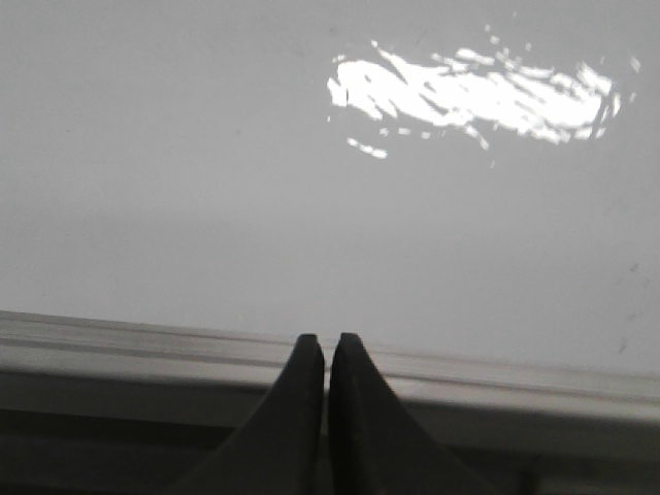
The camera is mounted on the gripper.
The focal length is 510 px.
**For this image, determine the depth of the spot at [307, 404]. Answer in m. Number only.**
0.082

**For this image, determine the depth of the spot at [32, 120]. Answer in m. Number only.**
0.184

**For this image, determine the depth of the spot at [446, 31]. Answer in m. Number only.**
0.206

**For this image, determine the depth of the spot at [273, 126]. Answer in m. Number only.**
0.194

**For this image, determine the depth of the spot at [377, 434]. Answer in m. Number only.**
0.075

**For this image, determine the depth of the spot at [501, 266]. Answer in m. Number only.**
0.195

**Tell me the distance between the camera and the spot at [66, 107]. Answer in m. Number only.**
0.186

